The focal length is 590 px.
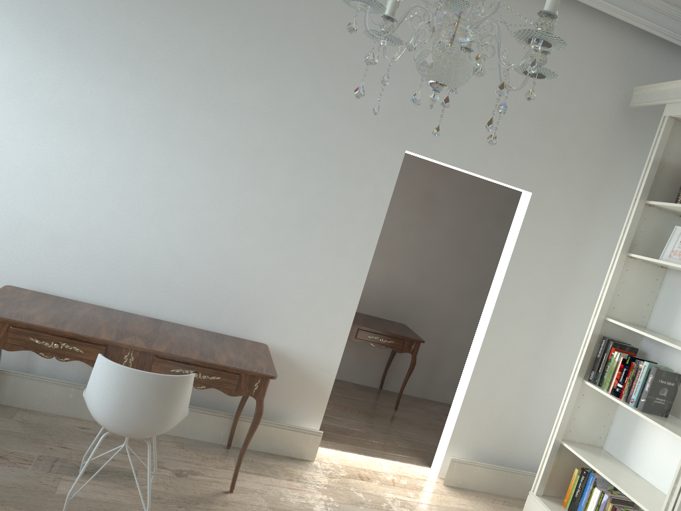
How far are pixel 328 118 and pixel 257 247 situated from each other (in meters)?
0.86

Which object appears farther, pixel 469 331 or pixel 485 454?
pixel 469 331

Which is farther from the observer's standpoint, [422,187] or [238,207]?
[422,187]

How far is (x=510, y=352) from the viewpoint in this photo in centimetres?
396

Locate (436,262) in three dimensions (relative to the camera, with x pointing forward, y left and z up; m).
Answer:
(5.49, -0.90, -0.07)

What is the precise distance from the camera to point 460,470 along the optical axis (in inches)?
154

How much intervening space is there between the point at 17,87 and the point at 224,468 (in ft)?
7.57

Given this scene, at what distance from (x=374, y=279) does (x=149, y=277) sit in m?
2.46

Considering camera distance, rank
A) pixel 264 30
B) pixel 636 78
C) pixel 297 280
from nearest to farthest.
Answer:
1. pixel 264 30
2. pixel 297 280
3. pixel 636 78

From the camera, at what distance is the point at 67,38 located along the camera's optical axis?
3.08m

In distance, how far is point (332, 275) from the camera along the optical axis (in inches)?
142

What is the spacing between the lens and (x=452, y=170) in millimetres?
5383

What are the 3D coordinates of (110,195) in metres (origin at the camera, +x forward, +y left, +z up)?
(3.25, 1.27, 0.33)

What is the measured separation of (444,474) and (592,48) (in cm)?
294

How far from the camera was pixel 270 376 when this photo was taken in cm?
296

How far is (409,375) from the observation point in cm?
504

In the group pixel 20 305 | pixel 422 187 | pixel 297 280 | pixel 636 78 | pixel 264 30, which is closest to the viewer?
pixel 20 305

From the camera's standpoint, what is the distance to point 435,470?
13.3 ft

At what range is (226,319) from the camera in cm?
351

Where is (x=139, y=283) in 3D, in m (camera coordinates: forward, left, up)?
(3.36, 1.15, -0.16)

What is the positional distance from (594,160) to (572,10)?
946 mm

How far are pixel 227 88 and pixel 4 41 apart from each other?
3.71 feet
